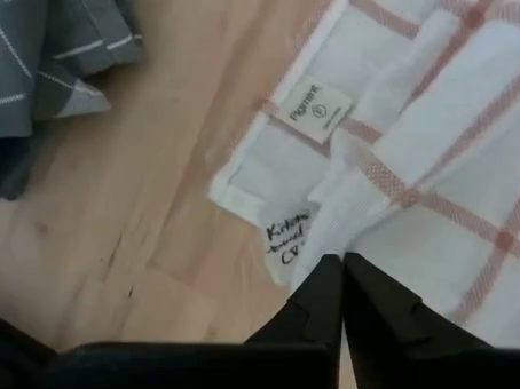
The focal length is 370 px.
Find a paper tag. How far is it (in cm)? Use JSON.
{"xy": [314, 108], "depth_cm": 18.2}
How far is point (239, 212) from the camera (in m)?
0.188
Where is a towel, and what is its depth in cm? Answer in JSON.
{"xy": [482, 188], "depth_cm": 16.1}
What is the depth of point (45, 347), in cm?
20.9
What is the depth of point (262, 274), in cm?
18.5
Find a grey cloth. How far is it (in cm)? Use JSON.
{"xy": [14, 49], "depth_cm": 14.4}
